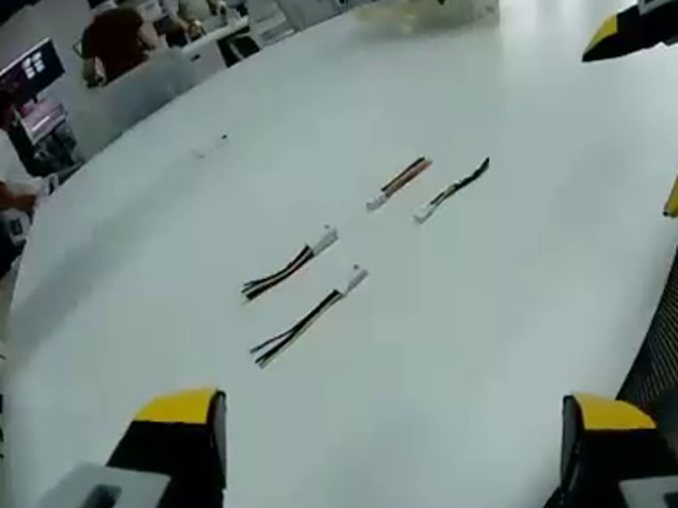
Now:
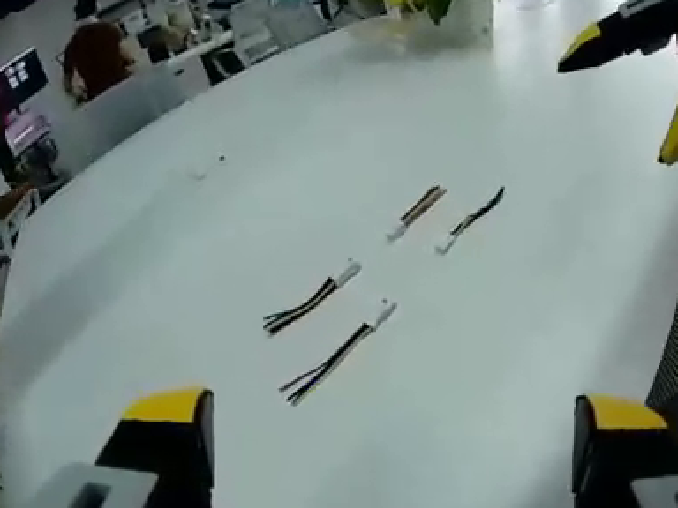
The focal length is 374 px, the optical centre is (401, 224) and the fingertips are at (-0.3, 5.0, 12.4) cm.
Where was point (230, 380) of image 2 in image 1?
[209, 348]
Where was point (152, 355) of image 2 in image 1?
[143, 324]
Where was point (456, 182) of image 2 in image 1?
[443, 154]
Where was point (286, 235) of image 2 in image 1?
[273, 207]
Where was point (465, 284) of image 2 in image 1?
[438, 253]
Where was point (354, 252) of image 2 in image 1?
[332, 219]
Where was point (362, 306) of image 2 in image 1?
[335, 272]
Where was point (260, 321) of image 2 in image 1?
[238, 288]
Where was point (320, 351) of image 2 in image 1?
[291, 316]
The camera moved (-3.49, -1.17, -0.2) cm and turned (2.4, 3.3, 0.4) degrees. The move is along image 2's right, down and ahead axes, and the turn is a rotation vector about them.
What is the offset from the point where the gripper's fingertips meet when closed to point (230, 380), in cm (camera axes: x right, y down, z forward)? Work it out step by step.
In image 1: (209, 348)
Lens distortion: too large to triangulate
Depth by eye ~ 23.5 cm
Right of the camera ~ -12.5 cm
Down from the camera ~ 11.3 cm
From the fingertips = (right, down, depth) - fingertips = (-12.5, 11.3, 23.5) - (-0.3, 5.0, 12.4) = (-12.2, 6.3, 11.1) cm
Between the fingers? no
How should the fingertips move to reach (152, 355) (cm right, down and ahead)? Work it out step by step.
In image 1: (143, 324)
Lens distortion: too large to triangulate
Depth by eye ~ 26.0 cm
Right of the camera ~ -21.8 cm
Down from the camera ~ 11.5 cm
From the fingertips = (right, down, depth) - fingertips = (-21.8, 11.5, 26.0) - (-0.3, 5.0, 12.4) = (-21.5, 6.5, 13.6) cm
Between the fingers? no
